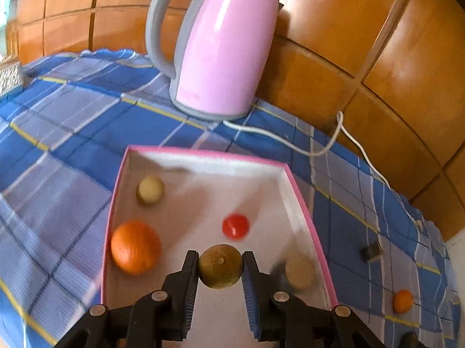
Sorting the small red fruit at pixel (236,225) and the pink kettle by pixel row counted from the top, smallest first, which ends up first in the list: the pink kettle or the small red fruit at pixel (236,225)?
Answer:
the pink kettle
Suppose the pale round fruit at pixel (150,189) is pushed on its left side, camera view. Does it slide toward the pink kettle?
Answer:
yes
Using a camera frame where z increases straight out from the lens, is the z value of the pale round fruit at pixel (150,189) smaller than that of the round brown-green fruit at pixel (220,266)?
Answer:
no
Would the pink kettle need a longer hook than the round brown-green fruit at pixel (220,266) to pull it in to the camera?
Answer:
yes
If the camera were pointing due north, would the pale round fruit at pixel (150,189) be east or west of the round brown-green fruit at pixel (220,266)?
Answer:
west
